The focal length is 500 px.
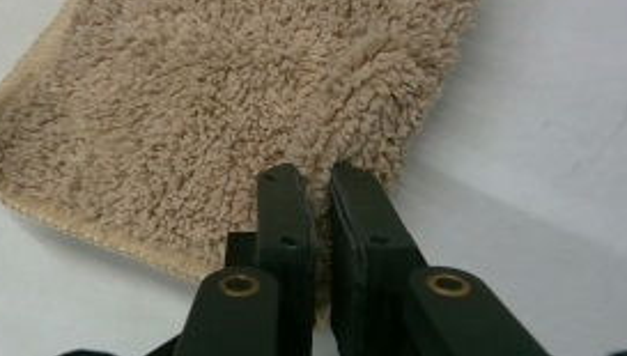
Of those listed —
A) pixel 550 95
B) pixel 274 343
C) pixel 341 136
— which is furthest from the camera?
pixel 550 95

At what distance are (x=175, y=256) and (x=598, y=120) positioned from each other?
0.338 ft

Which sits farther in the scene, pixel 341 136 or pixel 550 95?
pixel 550 95

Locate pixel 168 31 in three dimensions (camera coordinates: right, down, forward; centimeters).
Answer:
(-4.5, -4.6, 15.2)

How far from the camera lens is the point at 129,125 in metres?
0.14

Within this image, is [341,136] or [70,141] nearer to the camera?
[341,136]

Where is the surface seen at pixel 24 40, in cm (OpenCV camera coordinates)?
(-11.2, -5.3, 18.1)

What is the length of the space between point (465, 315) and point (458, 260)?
5.3 centimetres

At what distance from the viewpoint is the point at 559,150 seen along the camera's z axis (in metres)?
0.12

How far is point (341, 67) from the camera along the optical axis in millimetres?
118

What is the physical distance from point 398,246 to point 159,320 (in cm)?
6.9

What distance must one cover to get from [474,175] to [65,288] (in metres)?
0.11

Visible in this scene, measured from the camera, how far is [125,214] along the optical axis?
124 millimetres

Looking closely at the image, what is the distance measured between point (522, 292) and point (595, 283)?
0.56 inches

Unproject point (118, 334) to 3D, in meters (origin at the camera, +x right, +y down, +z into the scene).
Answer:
(-0.050, 0.040, 0.124)

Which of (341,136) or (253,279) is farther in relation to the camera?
(341,136)

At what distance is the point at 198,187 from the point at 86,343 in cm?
5.1

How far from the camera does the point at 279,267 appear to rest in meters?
0.07

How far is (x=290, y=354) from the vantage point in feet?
0.26

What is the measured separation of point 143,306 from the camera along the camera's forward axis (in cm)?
12.2

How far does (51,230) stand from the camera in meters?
0.14

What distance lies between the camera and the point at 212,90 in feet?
0.44

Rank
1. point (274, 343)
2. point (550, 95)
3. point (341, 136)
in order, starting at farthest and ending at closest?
point (550, 95) > point (341, 136) > point (274, 343)
